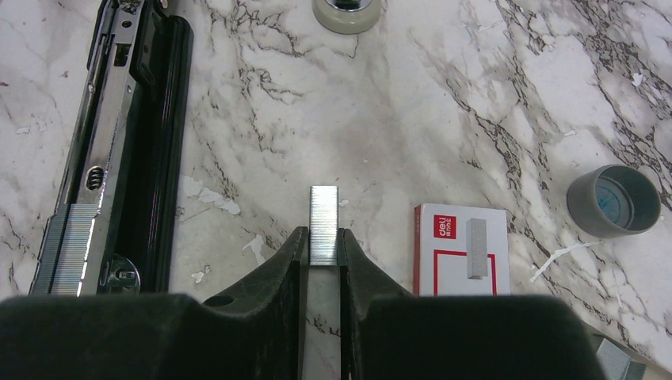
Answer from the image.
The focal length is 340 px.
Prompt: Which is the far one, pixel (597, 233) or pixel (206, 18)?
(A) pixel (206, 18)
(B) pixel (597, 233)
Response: (A)

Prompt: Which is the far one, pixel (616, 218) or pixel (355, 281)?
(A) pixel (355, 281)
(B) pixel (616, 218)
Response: (B)

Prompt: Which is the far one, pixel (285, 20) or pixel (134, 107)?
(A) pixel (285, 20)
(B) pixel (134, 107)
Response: (A)

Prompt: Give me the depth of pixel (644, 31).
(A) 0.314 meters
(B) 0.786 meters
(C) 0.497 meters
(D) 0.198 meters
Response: (D)

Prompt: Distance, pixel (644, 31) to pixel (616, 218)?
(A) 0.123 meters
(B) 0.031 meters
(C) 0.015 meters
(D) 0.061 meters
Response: (A)

